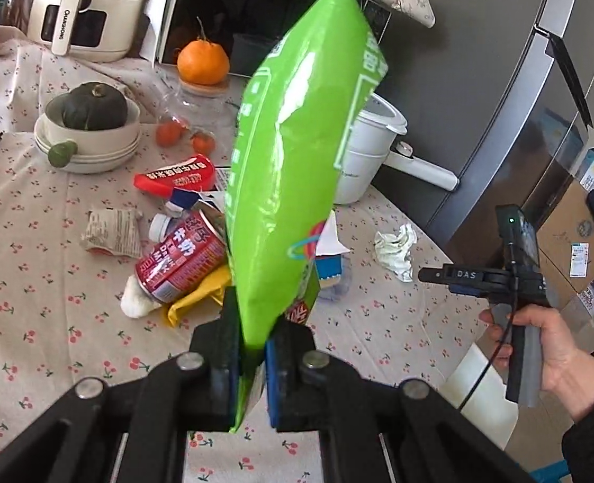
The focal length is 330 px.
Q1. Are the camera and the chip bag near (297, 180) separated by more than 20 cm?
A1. No

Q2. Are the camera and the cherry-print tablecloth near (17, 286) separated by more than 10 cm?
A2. Yes

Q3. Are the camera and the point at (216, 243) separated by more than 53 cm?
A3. No

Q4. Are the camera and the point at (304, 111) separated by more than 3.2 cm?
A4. Yes

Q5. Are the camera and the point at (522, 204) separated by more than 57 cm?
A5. Yes

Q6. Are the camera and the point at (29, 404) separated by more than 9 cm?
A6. Yes

